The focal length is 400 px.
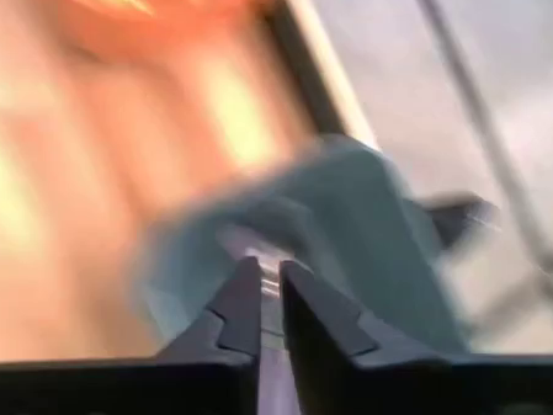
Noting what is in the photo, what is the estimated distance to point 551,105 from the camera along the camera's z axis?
184.2cm

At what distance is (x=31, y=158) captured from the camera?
206 mm

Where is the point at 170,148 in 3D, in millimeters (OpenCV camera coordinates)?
(-65, -36, 240)

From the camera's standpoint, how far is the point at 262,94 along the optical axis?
271mm

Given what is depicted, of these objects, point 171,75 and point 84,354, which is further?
point 171,75

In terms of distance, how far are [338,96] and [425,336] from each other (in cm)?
15.9

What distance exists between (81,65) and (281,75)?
0.426ft

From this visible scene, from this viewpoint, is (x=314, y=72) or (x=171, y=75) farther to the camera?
(x=314, y=72)

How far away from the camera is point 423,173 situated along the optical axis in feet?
4.808

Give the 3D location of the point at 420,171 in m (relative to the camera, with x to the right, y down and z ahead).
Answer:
(0.508, -0.127, 1.461)

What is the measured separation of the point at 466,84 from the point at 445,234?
1.588 m

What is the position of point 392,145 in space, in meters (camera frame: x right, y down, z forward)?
(0.399, -0.215, 1.421)

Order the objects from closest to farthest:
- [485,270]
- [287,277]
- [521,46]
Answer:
[287,277]
[485,270]
[521,46]

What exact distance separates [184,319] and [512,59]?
6.559ft

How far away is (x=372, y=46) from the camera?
4.747ft

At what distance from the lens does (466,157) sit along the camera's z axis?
1573 millimetres

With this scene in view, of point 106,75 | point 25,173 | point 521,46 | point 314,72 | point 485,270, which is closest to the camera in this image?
point 25,173

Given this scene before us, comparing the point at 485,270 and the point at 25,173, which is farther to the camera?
the point at 485,270

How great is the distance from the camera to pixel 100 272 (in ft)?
0.702

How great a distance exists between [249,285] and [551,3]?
2.450 m

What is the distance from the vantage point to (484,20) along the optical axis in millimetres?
1732

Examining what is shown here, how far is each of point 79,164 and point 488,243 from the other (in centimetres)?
162.3

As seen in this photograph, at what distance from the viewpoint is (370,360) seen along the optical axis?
0.058m
